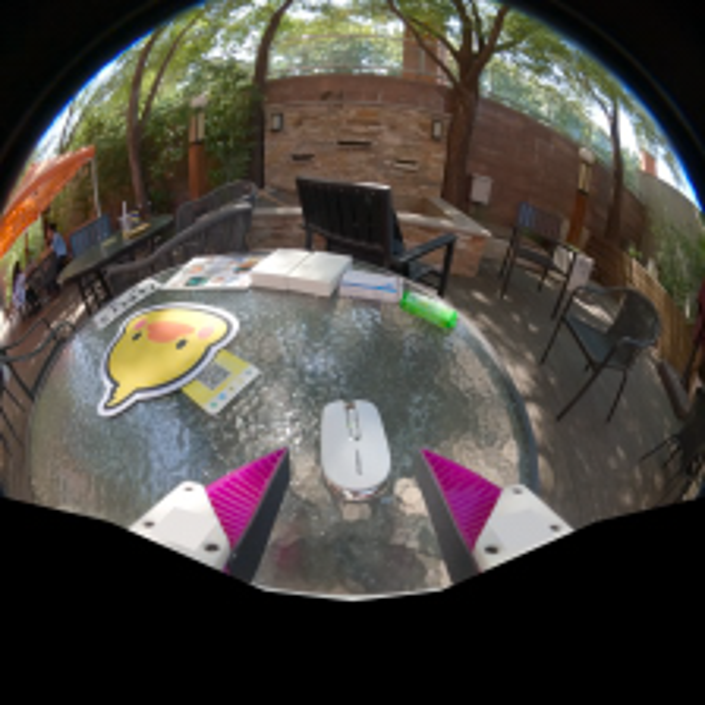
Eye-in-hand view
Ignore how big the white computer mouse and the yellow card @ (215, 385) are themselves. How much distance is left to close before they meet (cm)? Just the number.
10
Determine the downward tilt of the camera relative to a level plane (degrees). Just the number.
41
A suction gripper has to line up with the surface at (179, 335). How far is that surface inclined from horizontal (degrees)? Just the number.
0
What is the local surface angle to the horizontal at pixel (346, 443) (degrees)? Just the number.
6
